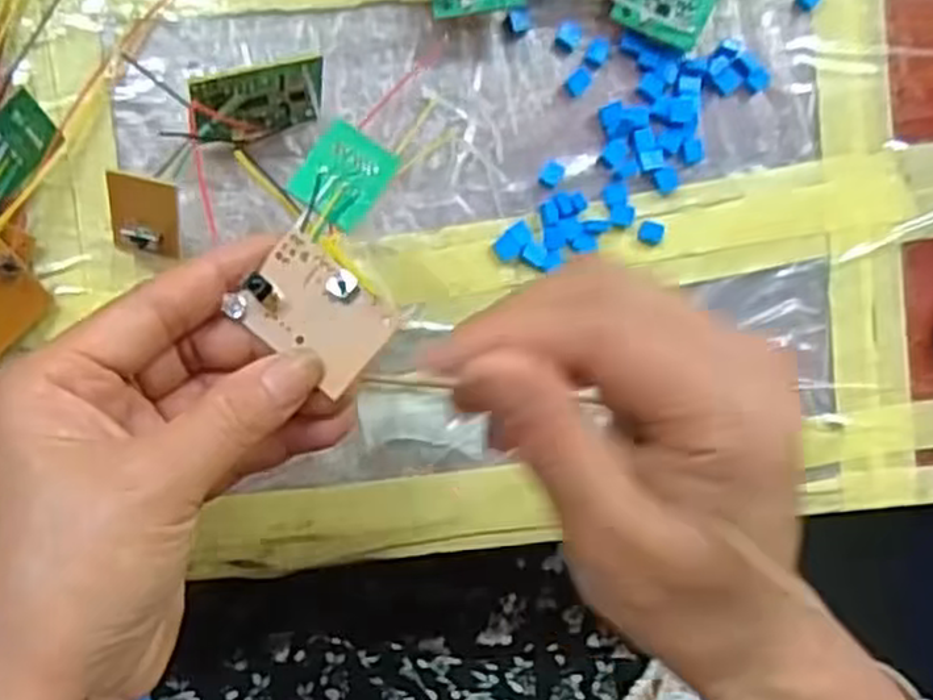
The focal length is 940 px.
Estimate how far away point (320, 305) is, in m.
0.262
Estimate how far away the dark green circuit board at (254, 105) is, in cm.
30.9
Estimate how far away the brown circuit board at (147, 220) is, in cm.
30.8
